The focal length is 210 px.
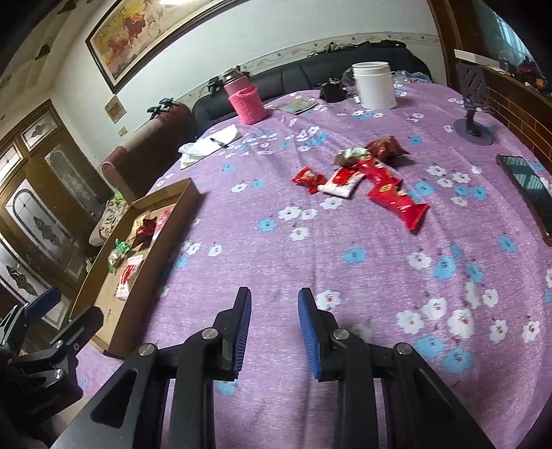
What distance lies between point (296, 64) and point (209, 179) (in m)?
1.342

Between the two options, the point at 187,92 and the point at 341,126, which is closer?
the point at 341,126

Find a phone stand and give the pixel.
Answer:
[473, 127]

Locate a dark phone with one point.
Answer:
(528, 190)

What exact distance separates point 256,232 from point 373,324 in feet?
0.524

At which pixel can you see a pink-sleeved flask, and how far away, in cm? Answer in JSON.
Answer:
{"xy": [245, 100], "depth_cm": 48.4}

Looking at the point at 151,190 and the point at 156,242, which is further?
the point at 151,190

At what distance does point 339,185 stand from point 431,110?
1.090ft

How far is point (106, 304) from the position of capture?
10.34 inches

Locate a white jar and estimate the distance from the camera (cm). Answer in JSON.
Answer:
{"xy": [374, 84], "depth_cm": 30.5}

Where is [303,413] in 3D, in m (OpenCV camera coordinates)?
(0.021, 0.120, 0.108)

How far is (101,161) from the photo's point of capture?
7.491ft

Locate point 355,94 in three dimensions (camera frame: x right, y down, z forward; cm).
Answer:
(22.2, -38.6, 44.1)

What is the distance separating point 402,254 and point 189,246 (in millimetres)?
254

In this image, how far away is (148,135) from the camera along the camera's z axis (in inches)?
48.63

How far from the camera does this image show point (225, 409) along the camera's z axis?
0.407 ft

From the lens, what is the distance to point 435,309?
117 mm

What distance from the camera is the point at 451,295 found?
115mm

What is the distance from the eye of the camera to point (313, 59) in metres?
1.063

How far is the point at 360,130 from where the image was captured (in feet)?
1.013
